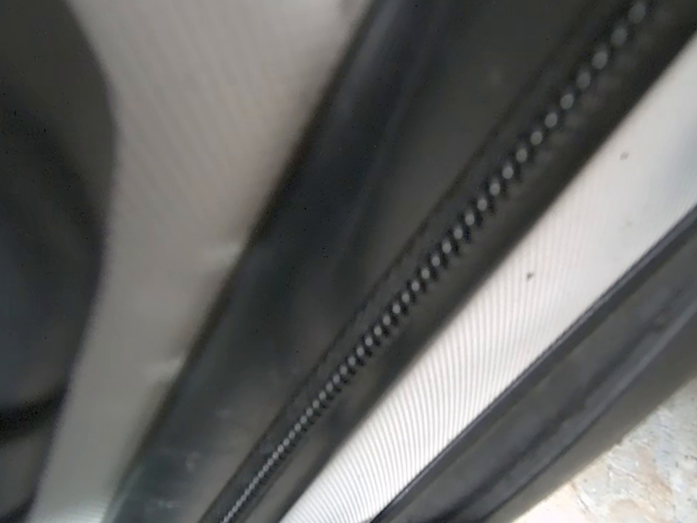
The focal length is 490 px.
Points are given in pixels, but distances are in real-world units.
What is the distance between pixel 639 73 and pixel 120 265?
0.059 m

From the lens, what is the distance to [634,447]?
121 millimetres

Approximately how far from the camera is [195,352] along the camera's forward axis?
0.071 metres

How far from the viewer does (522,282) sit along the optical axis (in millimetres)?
68

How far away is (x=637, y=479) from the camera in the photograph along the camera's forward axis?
4.69 inches

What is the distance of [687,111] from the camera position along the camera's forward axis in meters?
0.054

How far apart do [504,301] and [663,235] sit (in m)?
0.026

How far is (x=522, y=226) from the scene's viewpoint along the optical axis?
0.060 meters

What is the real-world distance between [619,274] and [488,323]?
22 mm

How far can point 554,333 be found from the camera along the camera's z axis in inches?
3.10

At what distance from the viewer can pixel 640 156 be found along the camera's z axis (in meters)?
0.057

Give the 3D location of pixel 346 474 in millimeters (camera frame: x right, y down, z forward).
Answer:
(0, 42, 101)

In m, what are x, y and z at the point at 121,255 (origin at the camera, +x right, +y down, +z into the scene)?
(-0.024, 0.000, 0.057)

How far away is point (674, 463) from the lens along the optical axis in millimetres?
112

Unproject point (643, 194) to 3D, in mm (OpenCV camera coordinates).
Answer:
(40, -8, 61)
